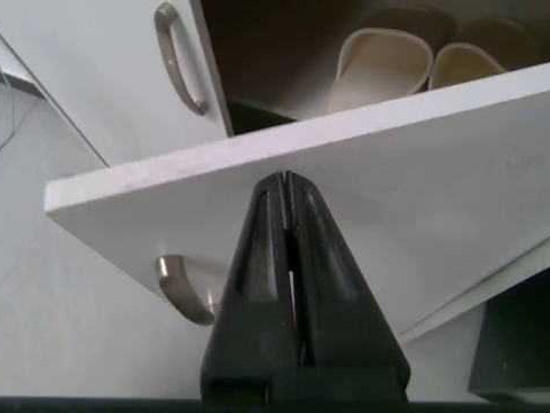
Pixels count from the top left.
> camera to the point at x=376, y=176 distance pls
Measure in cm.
Approximately 17.9 centimetres.
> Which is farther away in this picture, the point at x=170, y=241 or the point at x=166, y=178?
The point at x=170, y=241, I'd say.
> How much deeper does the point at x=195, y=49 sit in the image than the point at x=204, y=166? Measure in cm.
Roughly 12.7 centimetres farther from the camera.
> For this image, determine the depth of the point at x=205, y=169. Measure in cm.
About 15.8 centimetres.
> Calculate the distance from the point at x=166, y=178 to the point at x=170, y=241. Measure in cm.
Roughly 5.5 centimetres.
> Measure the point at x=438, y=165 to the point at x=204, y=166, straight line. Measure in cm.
Straight line: 10.9 centimetres.
